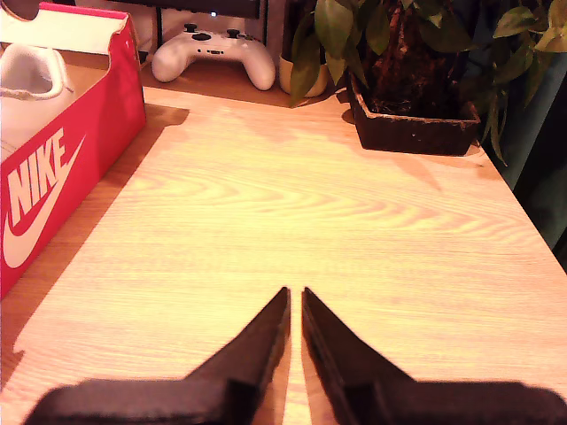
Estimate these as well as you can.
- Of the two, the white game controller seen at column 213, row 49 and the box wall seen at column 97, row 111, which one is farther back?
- the white game controller
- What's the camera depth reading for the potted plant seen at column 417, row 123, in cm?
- 40.8 centimeters
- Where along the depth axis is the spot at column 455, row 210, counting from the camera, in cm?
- 36.3 centimeters
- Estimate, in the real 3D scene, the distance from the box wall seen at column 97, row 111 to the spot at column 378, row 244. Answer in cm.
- 25.2 centimeters
